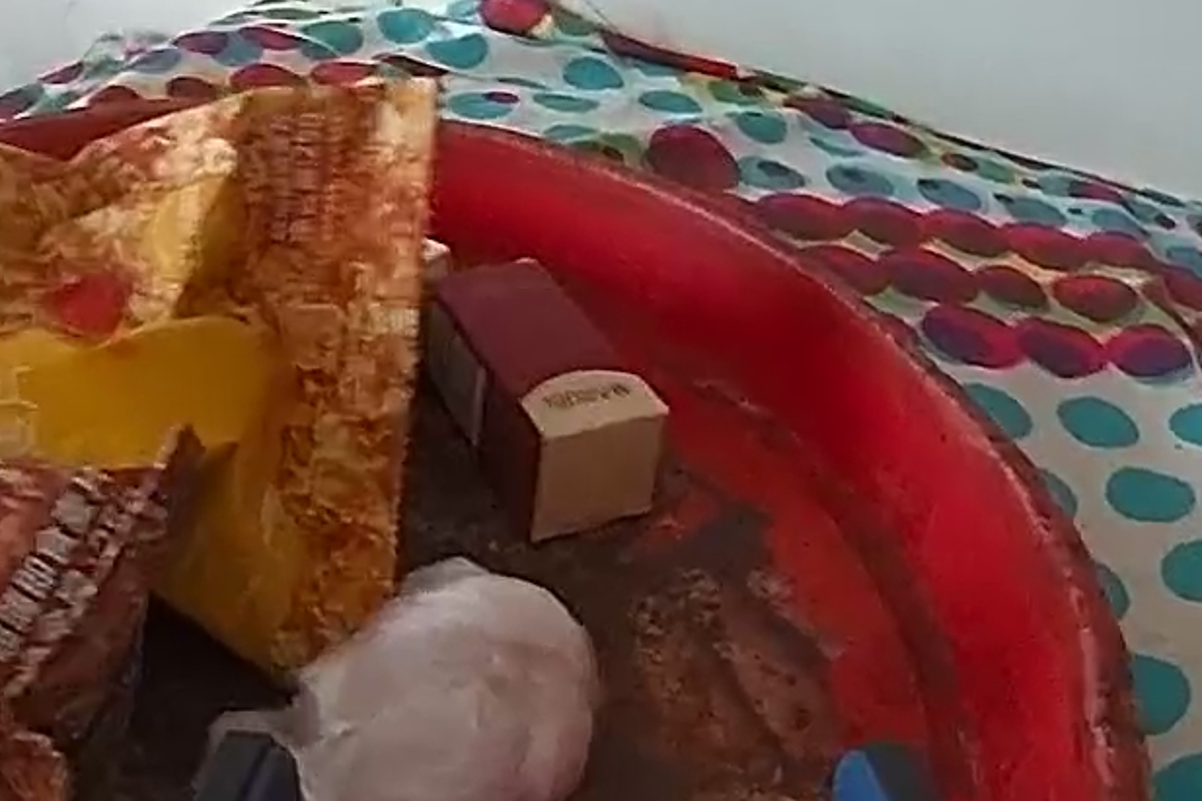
[request] How wide is the small dark red box, so I know how far to open the claw? Answer in mm.
[reply] Roughly 36 mm.
[request] At which pixel can you see a round red tray, and how far away, in mm?
[reply] (x=994, y=457), 228 mm
